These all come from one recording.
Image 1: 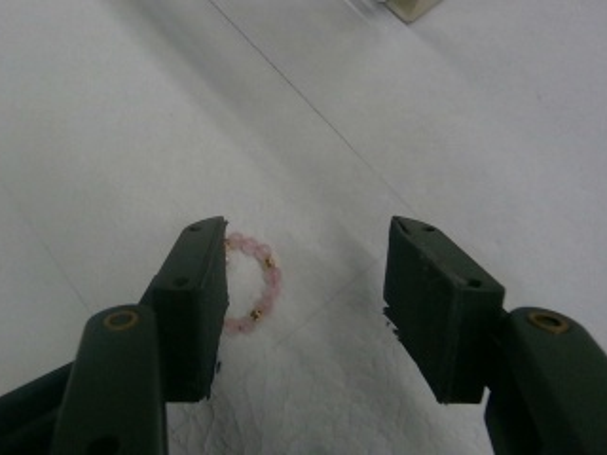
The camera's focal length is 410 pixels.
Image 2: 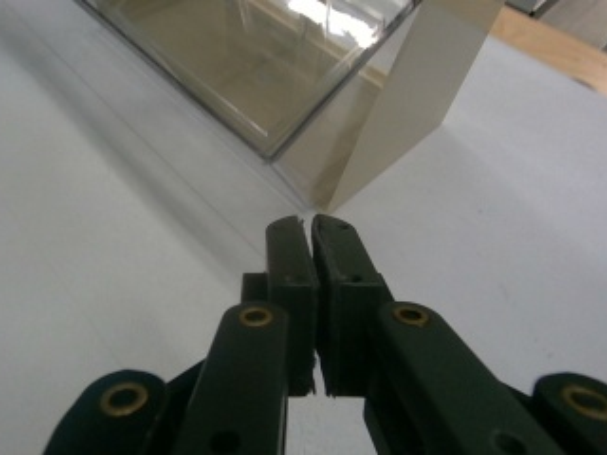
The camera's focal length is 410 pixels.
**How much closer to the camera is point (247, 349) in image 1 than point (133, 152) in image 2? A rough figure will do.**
15 cm.

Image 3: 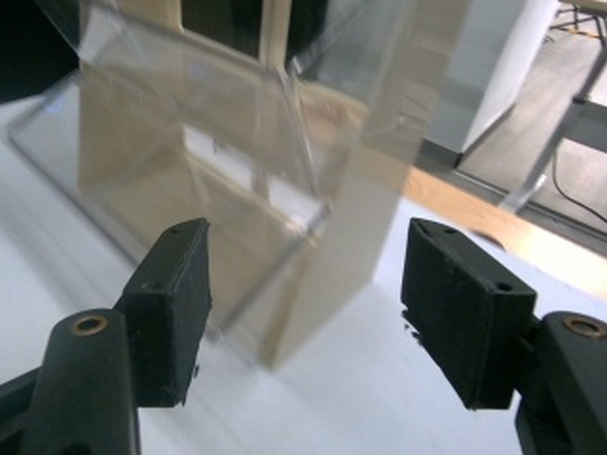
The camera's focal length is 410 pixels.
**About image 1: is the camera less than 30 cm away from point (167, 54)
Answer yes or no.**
Yes.

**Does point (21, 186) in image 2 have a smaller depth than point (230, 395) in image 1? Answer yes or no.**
No.

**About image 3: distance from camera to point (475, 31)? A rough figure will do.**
156 cm.

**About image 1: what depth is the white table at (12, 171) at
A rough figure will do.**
12 cm.

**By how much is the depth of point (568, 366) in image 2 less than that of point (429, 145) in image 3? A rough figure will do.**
164 cm.

